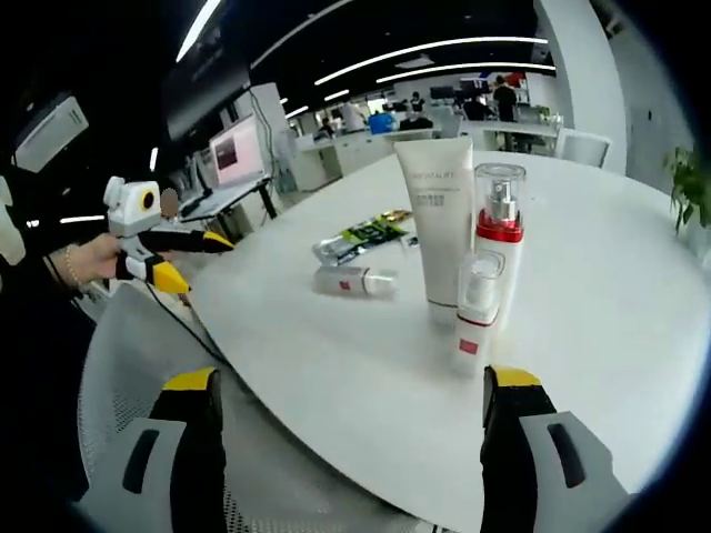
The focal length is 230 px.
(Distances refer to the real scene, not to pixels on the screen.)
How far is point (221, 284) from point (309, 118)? 563.3 cm
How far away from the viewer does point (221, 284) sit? 47.5 cm
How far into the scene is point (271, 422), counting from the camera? 20.9 cm
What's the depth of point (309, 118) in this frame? 473.4 cm
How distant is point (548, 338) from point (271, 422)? 31.4 cm
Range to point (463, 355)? 16.7 cm
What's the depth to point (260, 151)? 69.1 cm
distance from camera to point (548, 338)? 17.7 cm
